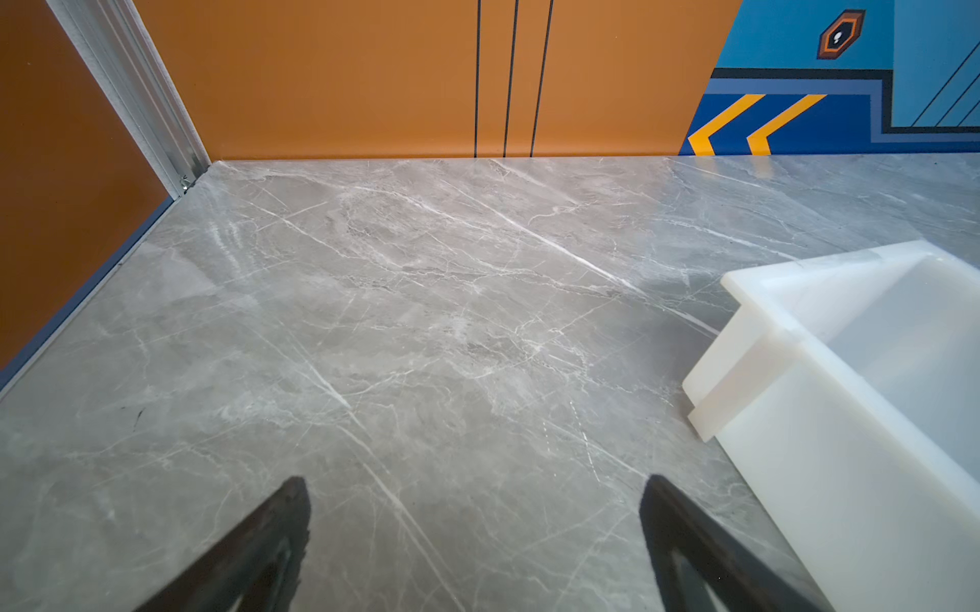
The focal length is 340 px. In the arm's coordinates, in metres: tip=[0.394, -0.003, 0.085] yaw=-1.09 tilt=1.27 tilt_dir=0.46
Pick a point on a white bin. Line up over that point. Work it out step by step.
White bin: pixel (832, 387)
Where the gripper would land: (475, 560)
Gap right in the image ≈ 0.126 m
Gap up in the image ≈ 0.034 m
Image right, in the arm's axes = (cos(yaw), sin(yaw)) = (cos(-1.09), sin(-1.09)) = (0.462, -0.887)
Image up, in the arm's axes = (-sin(yaw), cos(yaw)) = (0.887, 0.462)
Move = gap right × image right + gap up × image up = 0.126 × (0.462, -0.887) + 0.034 × (0.887, 0.462) = (0.088, -0.096) m
Goal = tip + move = (0.394, -0.003) + (0.088, -0.096) = (0.482, -0.099) m
Length of the move = √(0.088² + (-0.096)²) = 0.130 m
Lined up to begin with (within 0.02 m)? 0.130 ≥ 0.02, so no
